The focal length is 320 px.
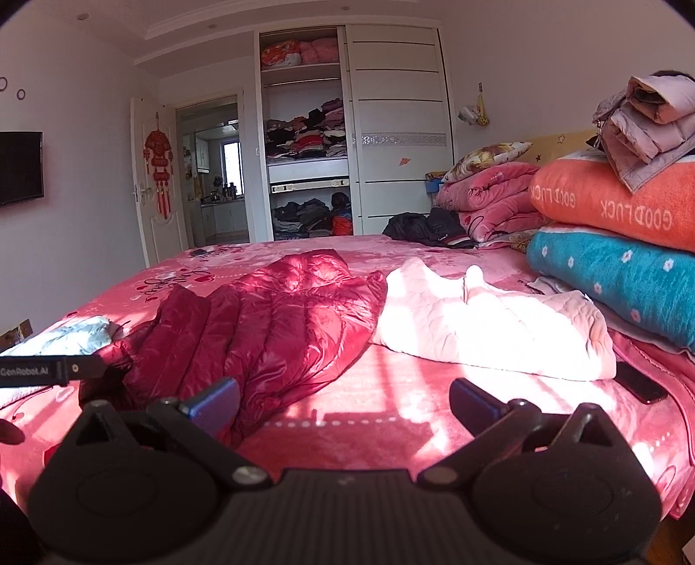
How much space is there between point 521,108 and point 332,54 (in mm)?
1788

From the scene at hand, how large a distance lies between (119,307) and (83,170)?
188.1 centimetres

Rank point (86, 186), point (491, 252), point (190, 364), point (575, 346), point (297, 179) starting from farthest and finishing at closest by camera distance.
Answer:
point (297, 179)
point (86, 186)
point (491, 252)
point (575, 346)
point (190, 364)

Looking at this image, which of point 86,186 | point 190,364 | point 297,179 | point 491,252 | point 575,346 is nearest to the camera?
point 190,364

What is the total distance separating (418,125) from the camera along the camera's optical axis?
2.489 metres

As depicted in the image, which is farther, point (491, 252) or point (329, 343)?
point (491, 252)

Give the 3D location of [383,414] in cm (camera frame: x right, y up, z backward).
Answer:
(4.0, -12.6, -36.4)

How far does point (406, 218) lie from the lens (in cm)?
158.7

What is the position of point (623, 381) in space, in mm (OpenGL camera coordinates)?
(411, -114, -349)

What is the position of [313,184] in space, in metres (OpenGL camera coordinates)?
(-0.304, 1.052, -2.695)

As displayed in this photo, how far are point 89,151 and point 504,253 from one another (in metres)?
2.824

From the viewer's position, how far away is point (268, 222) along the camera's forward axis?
2.697 metres

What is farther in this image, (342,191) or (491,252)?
(342,191)

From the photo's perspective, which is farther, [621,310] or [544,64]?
[544,64]

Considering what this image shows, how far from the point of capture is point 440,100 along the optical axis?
7.916 feet

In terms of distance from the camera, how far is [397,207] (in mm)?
2720

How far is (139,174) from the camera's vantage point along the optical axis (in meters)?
2.325

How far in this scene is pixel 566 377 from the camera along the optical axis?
36.7cm

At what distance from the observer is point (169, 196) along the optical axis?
2866mm

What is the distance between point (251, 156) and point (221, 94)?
0.930 metres

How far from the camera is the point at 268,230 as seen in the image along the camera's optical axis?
2725 mm

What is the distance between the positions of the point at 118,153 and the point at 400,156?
8.183 ft

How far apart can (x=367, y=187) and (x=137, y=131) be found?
7.285 feet
